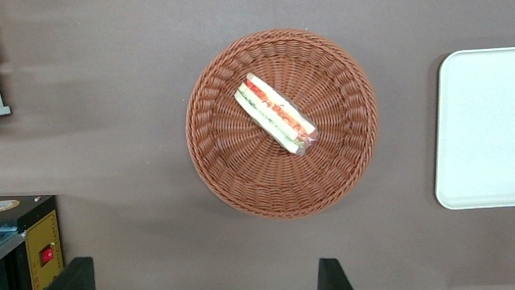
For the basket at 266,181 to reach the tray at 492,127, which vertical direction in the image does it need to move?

up

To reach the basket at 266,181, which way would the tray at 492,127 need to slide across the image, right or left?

left

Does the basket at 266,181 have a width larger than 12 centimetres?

yes

